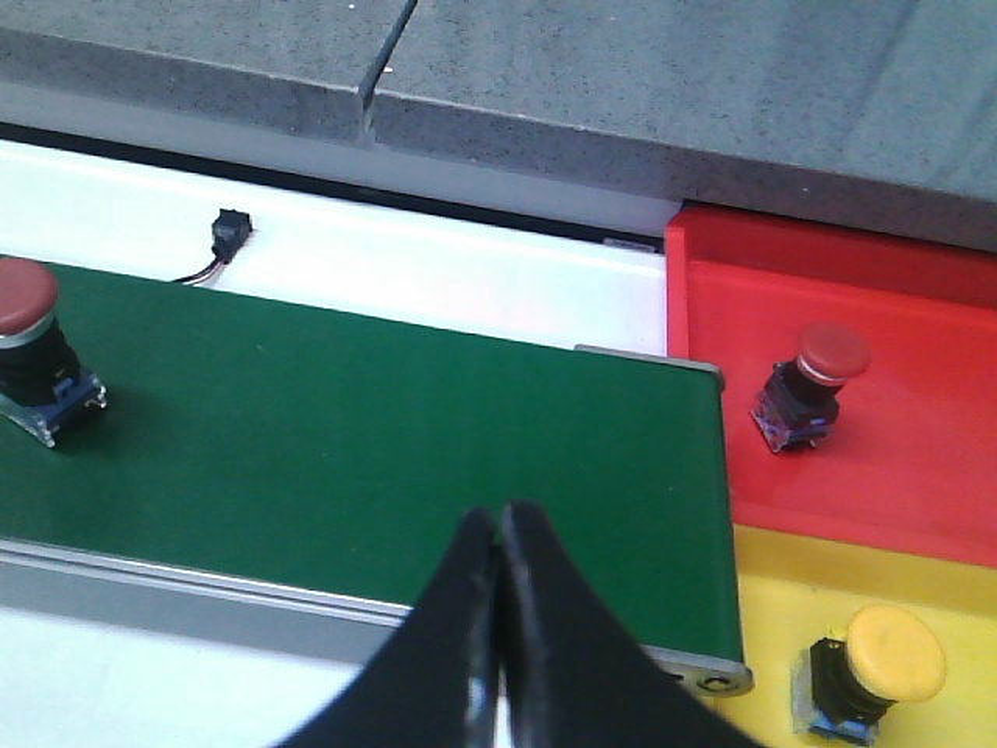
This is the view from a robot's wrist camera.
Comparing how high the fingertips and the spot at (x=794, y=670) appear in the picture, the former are higher.
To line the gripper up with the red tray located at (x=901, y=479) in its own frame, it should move 0.227m to the right and 0.145m down.
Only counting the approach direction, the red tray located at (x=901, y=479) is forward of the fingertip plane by 0.278m.
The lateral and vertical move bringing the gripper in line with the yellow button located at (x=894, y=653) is 0.149m to the right and 0.136m down.
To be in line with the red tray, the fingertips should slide 0.227m to the right.
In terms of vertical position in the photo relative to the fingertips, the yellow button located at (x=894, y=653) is further down.
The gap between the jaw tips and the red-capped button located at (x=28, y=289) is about 0.243m.
